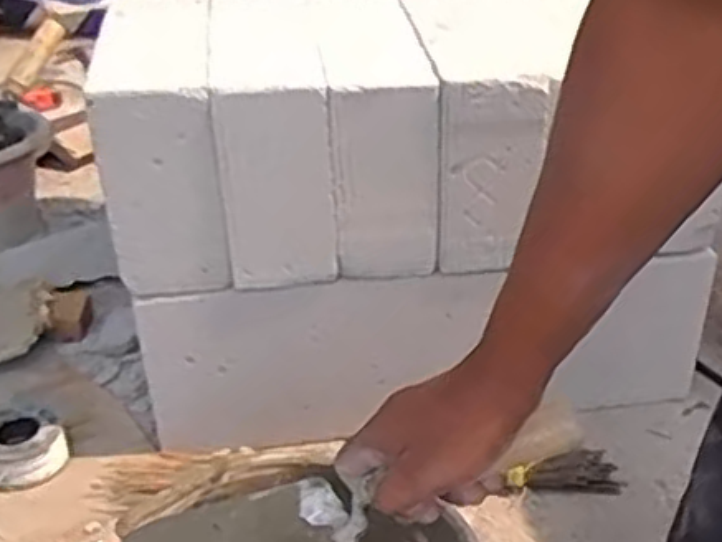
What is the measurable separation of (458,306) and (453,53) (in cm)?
31.2

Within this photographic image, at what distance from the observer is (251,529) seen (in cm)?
61.6

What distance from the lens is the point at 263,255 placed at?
0.934 m

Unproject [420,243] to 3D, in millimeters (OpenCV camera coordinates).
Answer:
(61, -26, 949)

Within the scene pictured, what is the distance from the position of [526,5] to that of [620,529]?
1.948ft

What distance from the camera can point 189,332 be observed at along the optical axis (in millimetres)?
969

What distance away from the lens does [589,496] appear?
3.166 ft

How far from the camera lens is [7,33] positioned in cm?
223.1

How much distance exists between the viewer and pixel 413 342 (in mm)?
1004

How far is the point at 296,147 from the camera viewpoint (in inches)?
34.47

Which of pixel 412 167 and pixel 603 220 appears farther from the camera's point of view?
pixel 412 167

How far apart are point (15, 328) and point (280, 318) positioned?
0.400 metres

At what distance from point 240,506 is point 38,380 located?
1.971 ft

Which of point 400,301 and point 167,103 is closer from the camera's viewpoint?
point 167,103

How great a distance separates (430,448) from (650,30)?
0.839 ft

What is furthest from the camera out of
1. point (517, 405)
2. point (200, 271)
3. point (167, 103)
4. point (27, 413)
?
point (27, 413)

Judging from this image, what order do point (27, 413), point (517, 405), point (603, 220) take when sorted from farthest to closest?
point (27, 413), point (517, 405), point (603, 220)

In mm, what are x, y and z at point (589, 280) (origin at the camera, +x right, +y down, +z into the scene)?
(117, 5, 479)

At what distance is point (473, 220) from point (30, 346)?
56.5 cm

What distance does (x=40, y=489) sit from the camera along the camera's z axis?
3.293 ft

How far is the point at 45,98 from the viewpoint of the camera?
77.19 inches

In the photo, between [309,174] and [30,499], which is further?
[30,499]

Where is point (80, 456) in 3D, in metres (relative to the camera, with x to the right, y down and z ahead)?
(-0.285, 0.195, 1.037)
